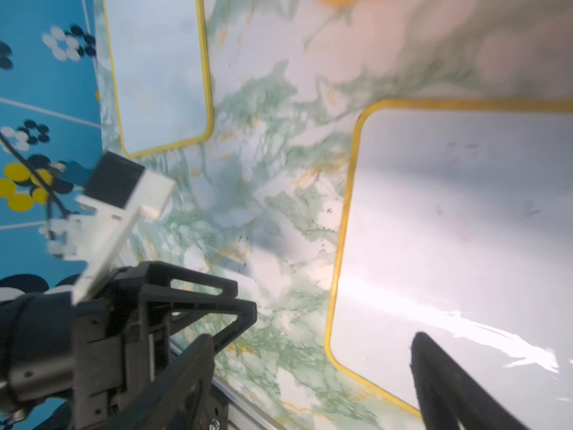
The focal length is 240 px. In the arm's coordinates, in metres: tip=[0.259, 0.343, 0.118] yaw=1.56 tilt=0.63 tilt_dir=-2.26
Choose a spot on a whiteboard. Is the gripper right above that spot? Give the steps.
Whiteboard: at (487, 247)
Spot straight below the gripper: (371, 271)
Offset right in the picture ≈ 0.072 m
Offset up in the picture ≈ 0.026 m
Picture right, in the arm's axes = (cos(yaw), sin(yaw)) = (cos(1.56), sin(1.56)) = (0.011, 1.000)
Picture up, in the arm's axes = (-sin(yaw), cos(yaw)) = (-1.000, 0.011)
Move = offset right × picture right + offset up × picture up = 0.072 × (0.011, 1.000) + 0.026 × (-1.000, 0.011) = (-0.025, 0.072) m
Goal = tip + move = (0.259, 0.343) + (-0.025, 0.072) = (0.234, 0.415) m
Distance to move = √((-0.025)² + 0.072²) = 0.076 m
Lined up (within 0.02 m)? 0.076 ≥ 0.02, so no
